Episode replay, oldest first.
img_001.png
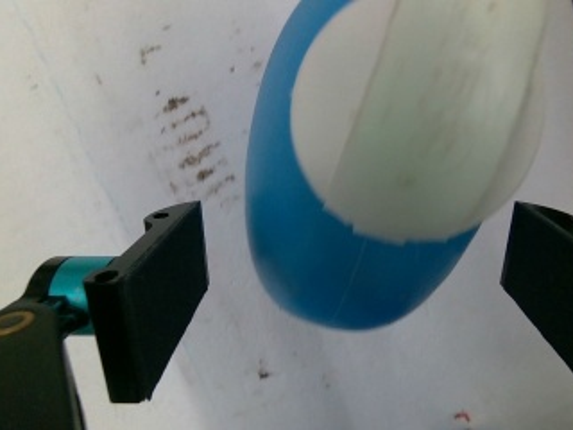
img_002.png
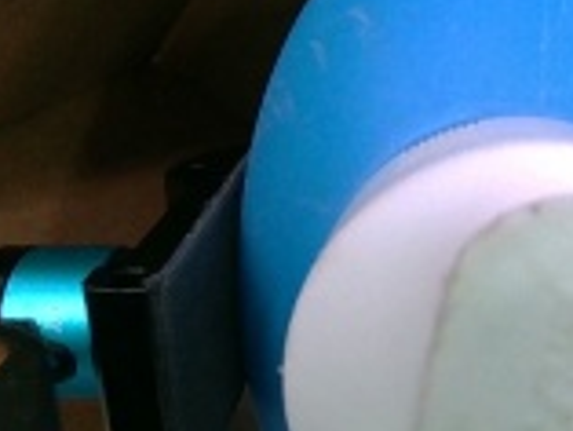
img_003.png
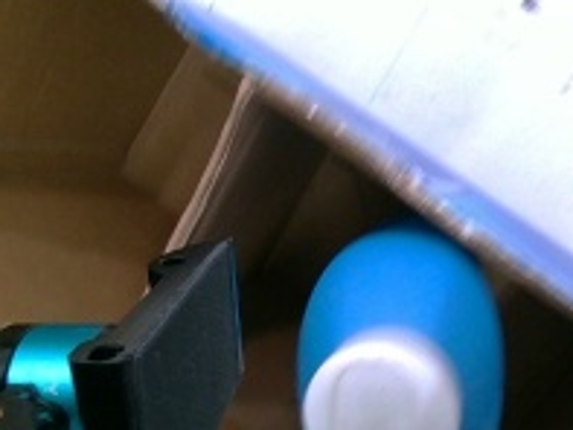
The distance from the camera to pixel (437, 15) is 0.301m.
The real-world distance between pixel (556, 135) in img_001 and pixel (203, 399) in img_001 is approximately 0.282m.
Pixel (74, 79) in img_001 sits 0.244m from the camera.
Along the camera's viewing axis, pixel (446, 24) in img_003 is 0.300m out.
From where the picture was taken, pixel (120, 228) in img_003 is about 0.292m away.
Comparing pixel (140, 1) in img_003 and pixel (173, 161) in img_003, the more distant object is pixel (173, 161) in img_003.
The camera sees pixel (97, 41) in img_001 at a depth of 0.240m.
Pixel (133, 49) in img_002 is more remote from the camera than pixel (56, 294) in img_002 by 0.135m.
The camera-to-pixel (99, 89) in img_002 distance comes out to 0.206m.
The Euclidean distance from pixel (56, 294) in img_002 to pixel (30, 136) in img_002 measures 0.089m.
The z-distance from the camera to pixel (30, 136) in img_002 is 0.165m.
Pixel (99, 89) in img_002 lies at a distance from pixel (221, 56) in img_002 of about 0.049m.
